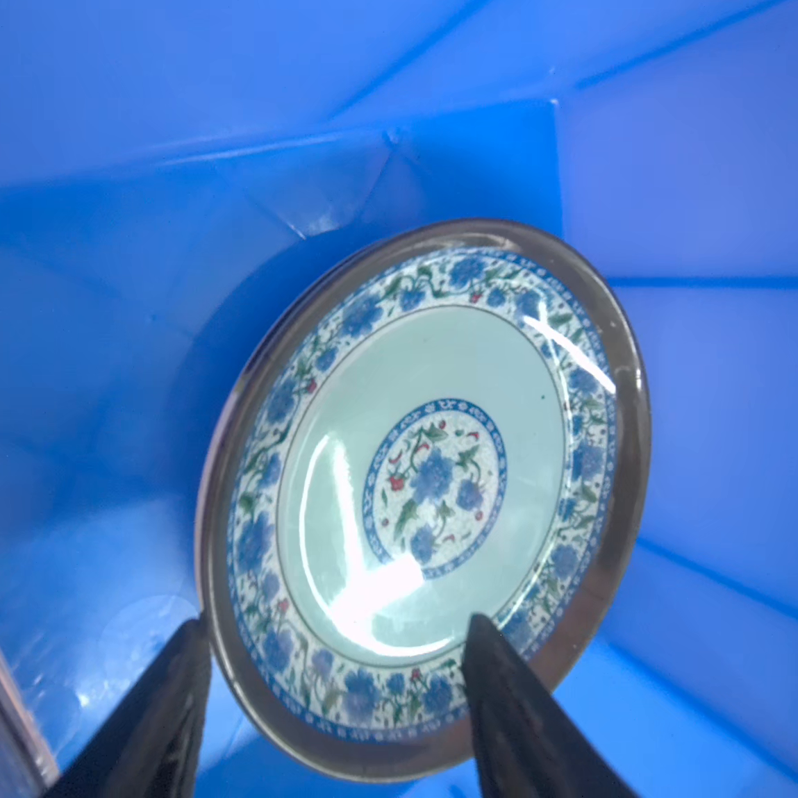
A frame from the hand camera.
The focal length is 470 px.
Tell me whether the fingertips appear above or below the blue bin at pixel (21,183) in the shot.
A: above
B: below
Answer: B
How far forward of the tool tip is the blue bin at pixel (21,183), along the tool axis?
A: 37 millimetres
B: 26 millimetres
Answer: A
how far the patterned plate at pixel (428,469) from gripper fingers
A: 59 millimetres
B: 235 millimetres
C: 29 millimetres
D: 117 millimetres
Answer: A
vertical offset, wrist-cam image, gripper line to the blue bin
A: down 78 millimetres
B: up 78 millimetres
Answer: B
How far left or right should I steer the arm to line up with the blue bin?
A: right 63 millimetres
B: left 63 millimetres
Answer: B
